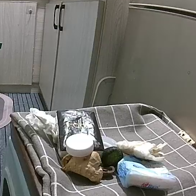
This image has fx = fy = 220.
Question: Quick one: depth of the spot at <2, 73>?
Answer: 143.6 centimetres.

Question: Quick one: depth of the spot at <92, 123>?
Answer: 28.7 centimetres.

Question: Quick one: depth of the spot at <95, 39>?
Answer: 67.8 centimetres.

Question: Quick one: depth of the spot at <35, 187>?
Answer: 19.7 centimetres.

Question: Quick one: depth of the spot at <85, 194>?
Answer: 19.7 centimetres.

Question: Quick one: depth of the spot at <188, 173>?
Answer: 27.3 centimetres.

